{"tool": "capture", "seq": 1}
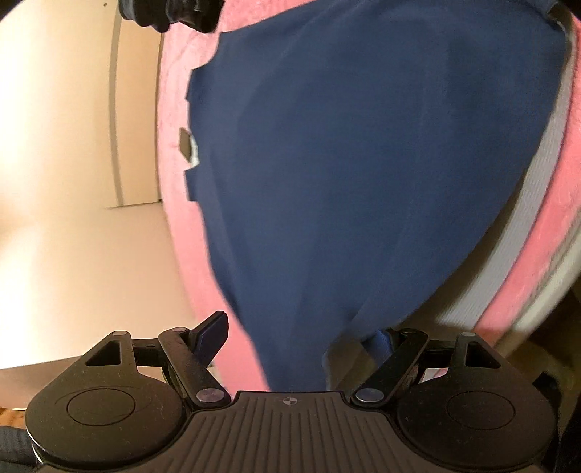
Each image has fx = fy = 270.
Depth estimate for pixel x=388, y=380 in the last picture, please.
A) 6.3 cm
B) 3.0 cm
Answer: A) 6.3 cm
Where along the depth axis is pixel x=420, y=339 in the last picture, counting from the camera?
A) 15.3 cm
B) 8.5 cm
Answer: B) 8.5 cm
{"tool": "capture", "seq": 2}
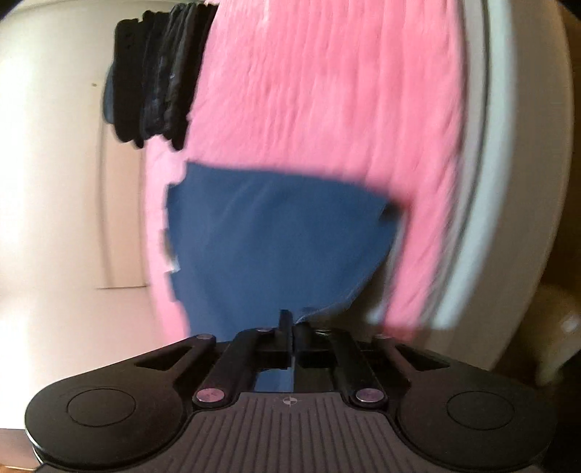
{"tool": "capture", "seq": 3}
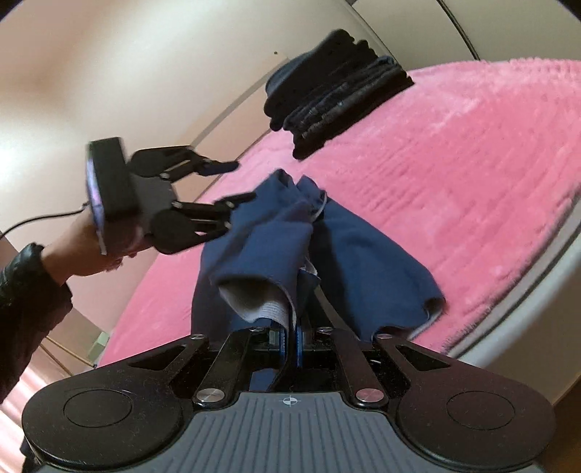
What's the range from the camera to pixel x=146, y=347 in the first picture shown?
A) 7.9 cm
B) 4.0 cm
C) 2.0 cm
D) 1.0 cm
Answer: A) 7.9 cm
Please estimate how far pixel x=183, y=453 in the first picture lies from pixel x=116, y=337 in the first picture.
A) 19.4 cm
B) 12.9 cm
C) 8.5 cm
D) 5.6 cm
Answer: D) 5.6 cm
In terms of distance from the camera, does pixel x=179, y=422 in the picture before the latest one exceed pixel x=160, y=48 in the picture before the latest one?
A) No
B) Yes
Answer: A) No
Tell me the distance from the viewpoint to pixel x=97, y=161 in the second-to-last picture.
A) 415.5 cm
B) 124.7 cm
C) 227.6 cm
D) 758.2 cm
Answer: B) 124.7 cm
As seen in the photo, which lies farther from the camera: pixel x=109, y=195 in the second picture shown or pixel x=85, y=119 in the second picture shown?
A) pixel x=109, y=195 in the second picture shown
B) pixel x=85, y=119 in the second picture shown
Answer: A) pixel x=109, y=195 in the second picture shown
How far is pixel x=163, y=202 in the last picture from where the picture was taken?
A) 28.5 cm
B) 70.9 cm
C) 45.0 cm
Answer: A) 28.5 cm
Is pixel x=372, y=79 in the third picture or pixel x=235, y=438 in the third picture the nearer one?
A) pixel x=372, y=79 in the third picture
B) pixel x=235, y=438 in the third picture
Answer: B) pixel x=235, y=438 in the third picture
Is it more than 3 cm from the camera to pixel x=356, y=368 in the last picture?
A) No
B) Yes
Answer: B) Yes
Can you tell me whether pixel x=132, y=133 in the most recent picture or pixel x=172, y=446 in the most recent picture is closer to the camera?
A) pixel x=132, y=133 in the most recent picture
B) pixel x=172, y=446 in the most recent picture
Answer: B) pixel x=172, y=446 in the most recent picture
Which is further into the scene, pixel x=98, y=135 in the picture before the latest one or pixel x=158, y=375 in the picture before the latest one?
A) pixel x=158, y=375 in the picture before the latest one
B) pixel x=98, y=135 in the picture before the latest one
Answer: B) pixel x=98, y=135 in the picture before the latest one
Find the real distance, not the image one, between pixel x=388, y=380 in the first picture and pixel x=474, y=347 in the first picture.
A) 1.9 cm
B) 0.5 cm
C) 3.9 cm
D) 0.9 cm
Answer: C) 3.9 cm
